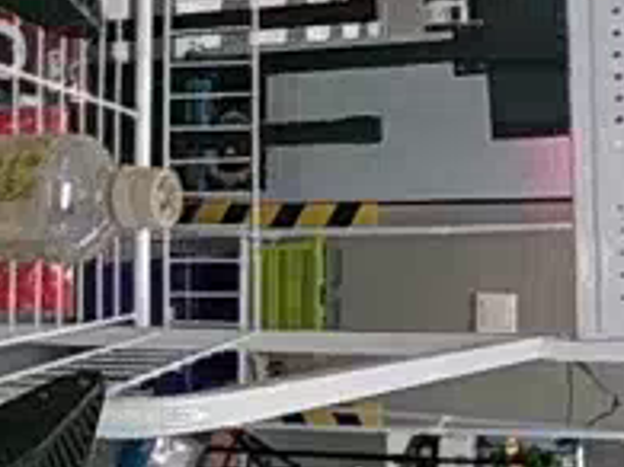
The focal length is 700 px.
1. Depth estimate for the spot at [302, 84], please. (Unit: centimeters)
222 cm
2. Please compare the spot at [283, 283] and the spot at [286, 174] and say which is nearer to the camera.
the spot at [283, 283]
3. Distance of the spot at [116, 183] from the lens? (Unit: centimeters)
34 cm
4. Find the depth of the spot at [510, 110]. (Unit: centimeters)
147 cm
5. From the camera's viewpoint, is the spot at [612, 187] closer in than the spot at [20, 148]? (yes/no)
no
